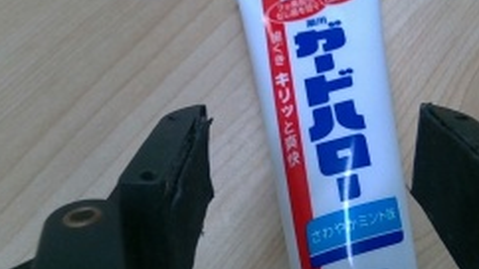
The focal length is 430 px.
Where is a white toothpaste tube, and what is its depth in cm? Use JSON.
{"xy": [311, 24], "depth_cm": 16.9}
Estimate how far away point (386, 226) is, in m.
0.136
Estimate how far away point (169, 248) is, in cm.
7.0
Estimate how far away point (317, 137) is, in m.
0.147
